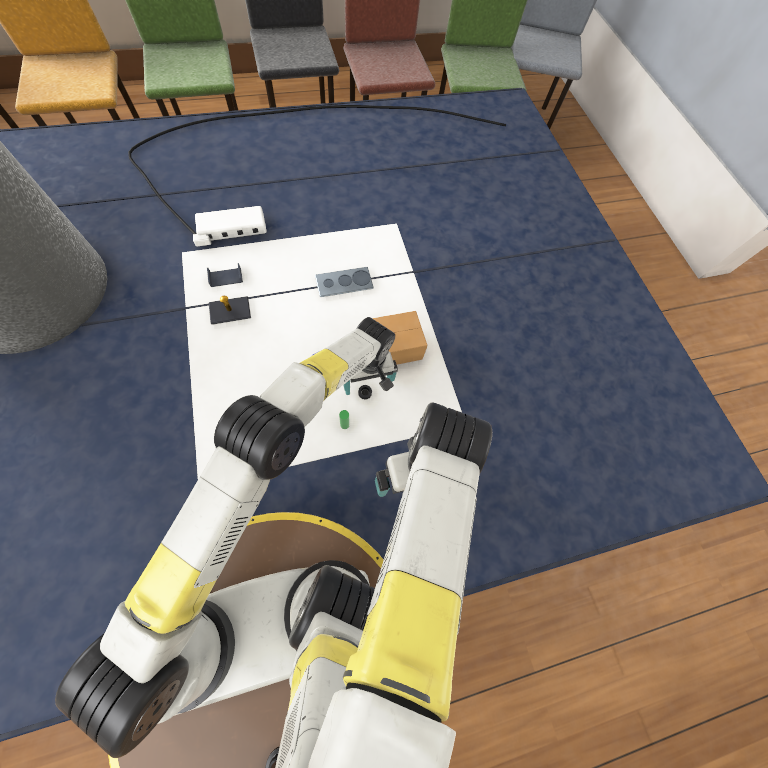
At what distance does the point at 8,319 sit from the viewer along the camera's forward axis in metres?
0.979

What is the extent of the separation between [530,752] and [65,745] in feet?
5.435

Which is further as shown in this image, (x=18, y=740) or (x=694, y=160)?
(x=694, y=160)

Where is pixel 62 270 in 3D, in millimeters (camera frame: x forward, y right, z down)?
(1022, -859, -303)

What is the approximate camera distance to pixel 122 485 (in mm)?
973

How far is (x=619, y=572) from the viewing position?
1686 mm

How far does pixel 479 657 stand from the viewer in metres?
1.523

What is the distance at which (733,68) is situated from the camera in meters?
2.021

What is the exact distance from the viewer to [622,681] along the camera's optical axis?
152.7cm

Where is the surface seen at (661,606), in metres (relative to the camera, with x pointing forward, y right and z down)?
(1.645, 1.194, 0.958)

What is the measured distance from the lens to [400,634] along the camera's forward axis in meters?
0.263

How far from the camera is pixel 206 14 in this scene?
2078 millimetres

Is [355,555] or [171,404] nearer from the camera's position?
[355,555]

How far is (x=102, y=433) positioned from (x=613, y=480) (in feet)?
4.607

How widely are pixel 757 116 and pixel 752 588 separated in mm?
2316

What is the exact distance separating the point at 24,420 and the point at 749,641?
2760mm

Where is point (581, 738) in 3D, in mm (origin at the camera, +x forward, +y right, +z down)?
(1446, 747, 1341)

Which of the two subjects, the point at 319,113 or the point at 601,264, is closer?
the point at 601,264

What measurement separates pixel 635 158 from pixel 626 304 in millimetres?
2056

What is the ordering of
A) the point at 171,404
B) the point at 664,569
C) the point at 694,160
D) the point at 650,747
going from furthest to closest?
the point at 694,160
the point at 664,569
the point at 650,747
the point at 171,404

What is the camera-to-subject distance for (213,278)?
122.9 cm

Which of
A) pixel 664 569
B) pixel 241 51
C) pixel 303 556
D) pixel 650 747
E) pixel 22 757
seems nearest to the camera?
pixel 303 556

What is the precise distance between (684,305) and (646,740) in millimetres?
2176
